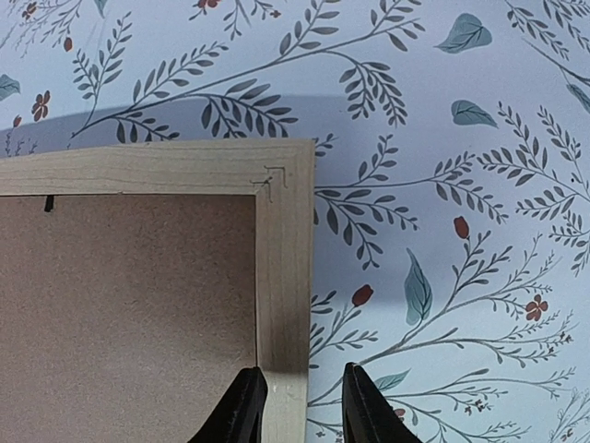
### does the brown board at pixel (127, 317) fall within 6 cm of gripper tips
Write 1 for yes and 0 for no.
0

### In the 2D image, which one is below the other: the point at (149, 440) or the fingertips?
the point at (149, 440)

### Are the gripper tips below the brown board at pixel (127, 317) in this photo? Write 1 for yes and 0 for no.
1

